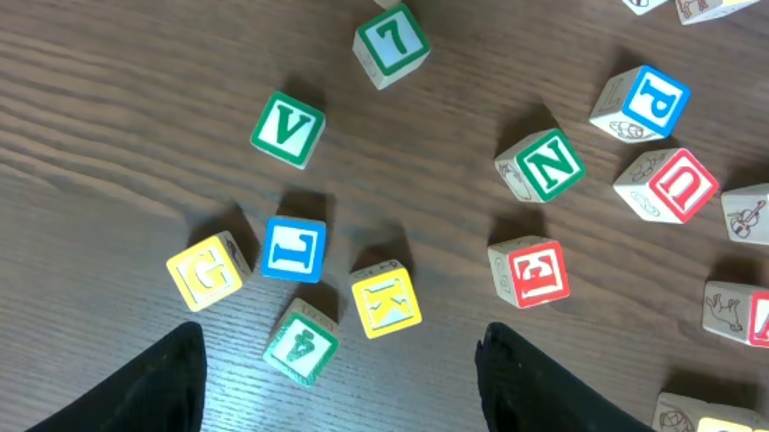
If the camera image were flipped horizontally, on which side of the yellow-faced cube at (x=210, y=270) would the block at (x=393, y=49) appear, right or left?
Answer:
left
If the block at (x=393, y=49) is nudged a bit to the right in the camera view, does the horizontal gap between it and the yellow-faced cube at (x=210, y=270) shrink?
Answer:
no
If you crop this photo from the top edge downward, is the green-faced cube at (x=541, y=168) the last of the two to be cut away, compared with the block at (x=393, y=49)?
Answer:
yes
